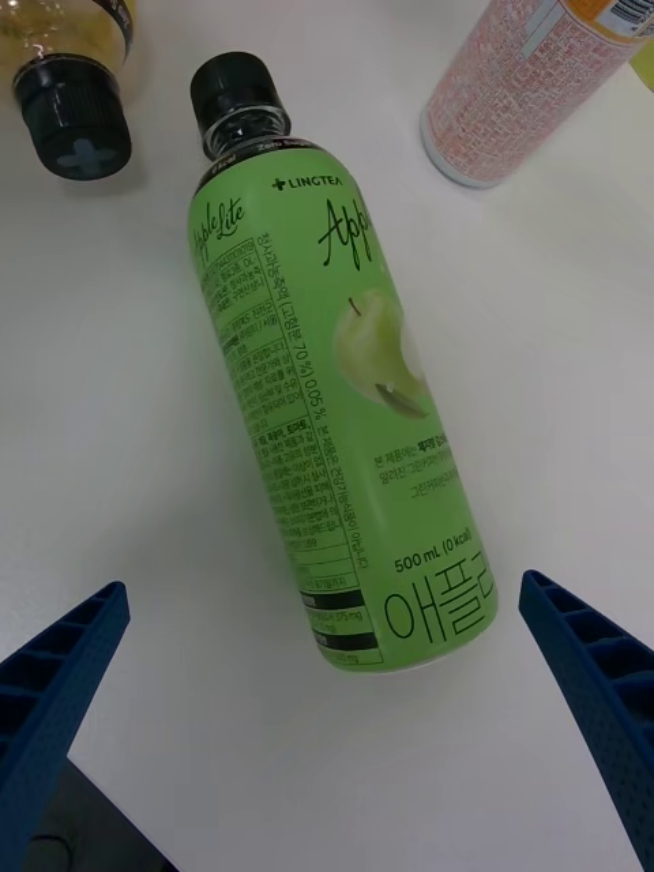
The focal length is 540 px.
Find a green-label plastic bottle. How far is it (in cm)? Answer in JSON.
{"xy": [319, 421], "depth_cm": 15.6}
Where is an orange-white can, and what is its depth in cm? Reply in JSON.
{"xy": [525, 83], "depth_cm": 19.5}
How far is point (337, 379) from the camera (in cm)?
15.6
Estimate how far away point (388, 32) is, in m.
0.255
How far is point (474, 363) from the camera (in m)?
0.244
